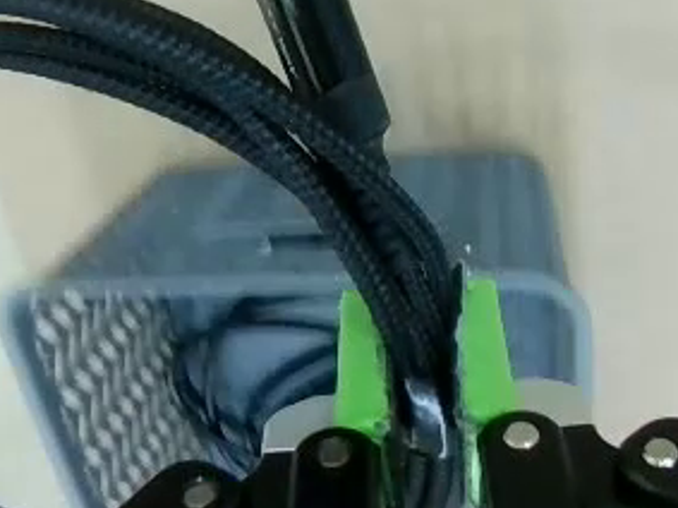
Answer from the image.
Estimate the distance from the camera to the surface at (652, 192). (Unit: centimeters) ~38.3 centimetres.
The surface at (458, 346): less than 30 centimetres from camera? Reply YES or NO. YES.
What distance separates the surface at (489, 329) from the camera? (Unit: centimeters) ~13.6 centimetres.
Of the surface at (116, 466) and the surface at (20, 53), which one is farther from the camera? The surface at (116, 466).
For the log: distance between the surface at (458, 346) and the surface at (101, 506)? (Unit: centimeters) ~30.9 centimetres.
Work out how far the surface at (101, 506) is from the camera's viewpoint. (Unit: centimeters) ~39.4 centimetres.
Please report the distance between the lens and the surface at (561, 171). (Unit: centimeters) ~38.5 centimetres.
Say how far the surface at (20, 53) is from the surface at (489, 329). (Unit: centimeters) ~8.5 centimetres.
